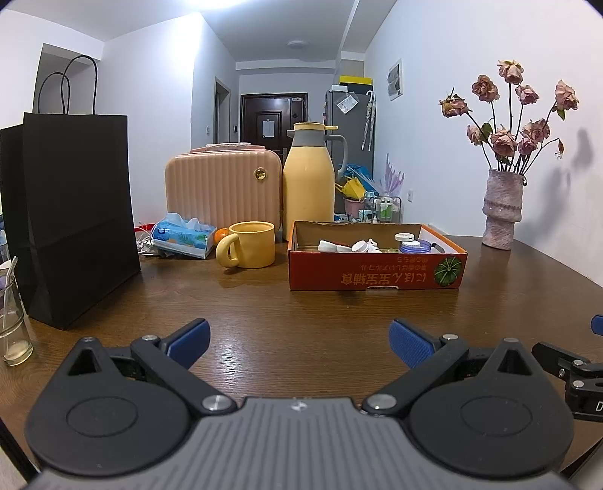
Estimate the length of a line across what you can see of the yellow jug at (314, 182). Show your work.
True size: about 13.6 cm
Endpoints: (282, 179), (335, 185)
Size in the image = sqrt((335 - 282)^2 + (185 - 179)^2) = 53 px
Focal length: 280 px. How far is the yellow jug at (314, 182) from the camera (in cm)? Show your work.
Distance = focal length * true size / size in the image = 280 * 13.6 / 53 = 71.8 cm
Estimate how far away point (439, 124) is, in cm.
148.2
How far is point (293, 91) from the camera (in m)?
4.39
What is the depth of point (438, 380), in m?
0.07
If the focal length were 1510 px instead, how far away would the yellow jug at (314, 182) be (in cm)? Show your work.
Distance = focal length * true size / size in the image = 1510 * 13.6 / 53 = 387.5 cm
